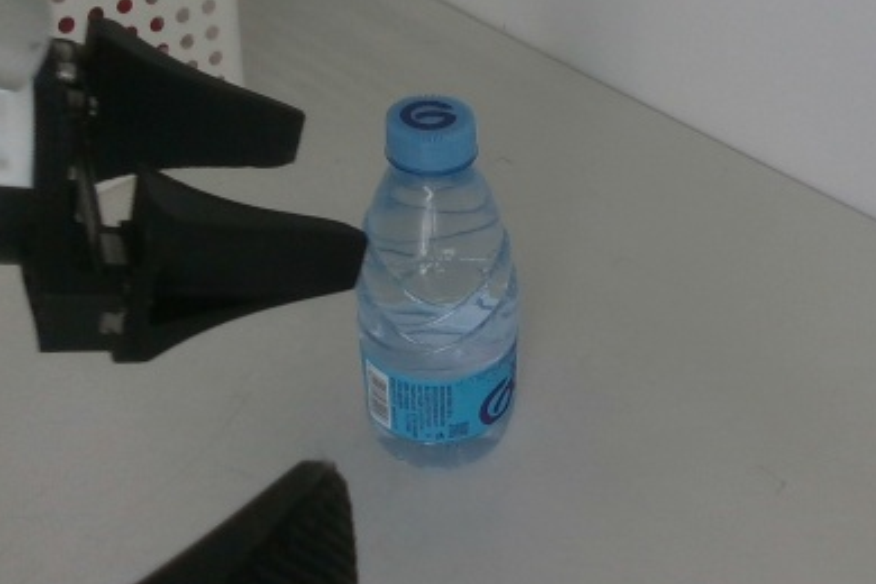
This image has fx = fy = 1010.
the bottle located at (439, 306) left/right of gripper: Left
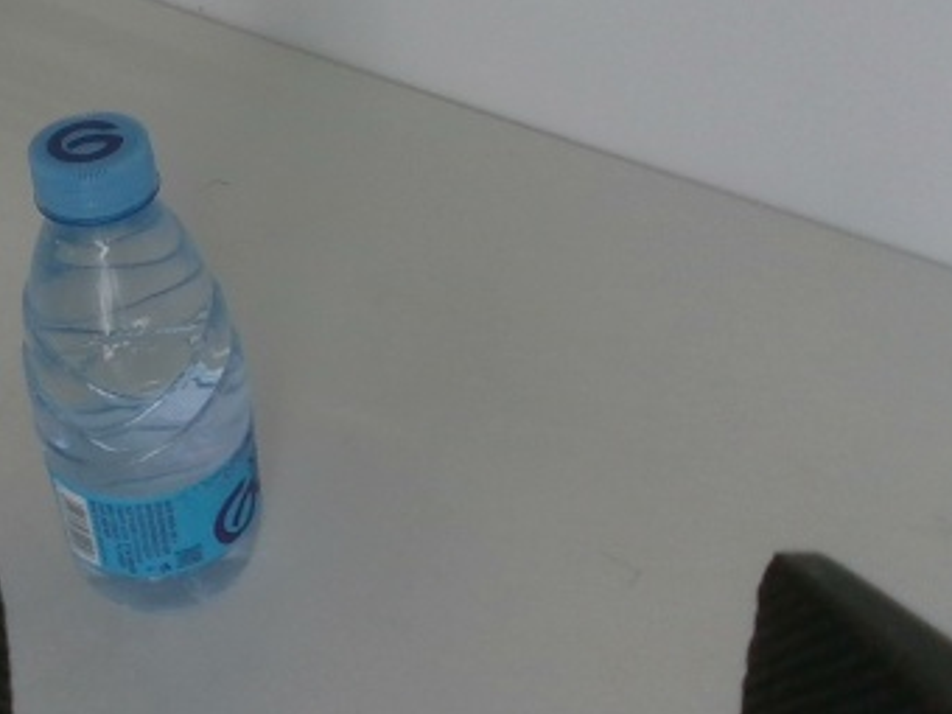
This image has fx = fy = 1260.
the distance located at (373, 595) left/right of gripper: Right
